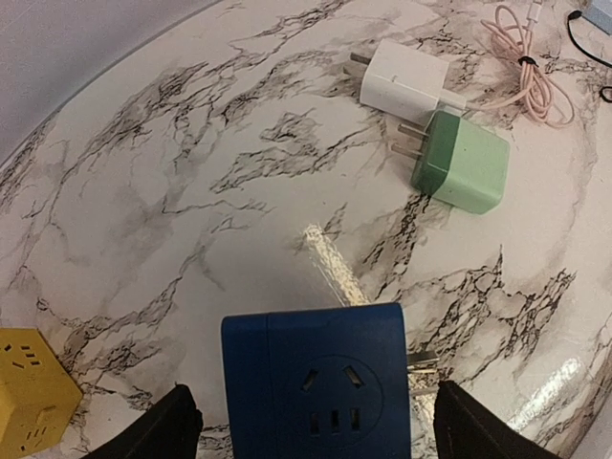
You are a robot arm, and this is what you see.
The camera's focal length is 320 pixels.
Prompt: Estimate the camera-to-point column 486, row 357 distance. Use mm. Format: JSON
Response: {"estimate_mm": 145}

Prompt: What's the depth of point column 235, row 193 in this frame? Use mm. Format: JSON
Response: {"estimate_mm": 173}

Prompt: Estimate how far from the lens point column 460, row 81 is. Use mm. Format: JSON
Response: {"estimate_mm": 184}

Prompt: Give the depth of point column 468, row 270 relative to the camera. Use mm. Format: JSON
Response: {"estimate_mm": 156}

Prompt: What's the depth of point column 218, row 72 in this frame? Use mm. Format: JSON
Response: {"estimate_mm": 195}

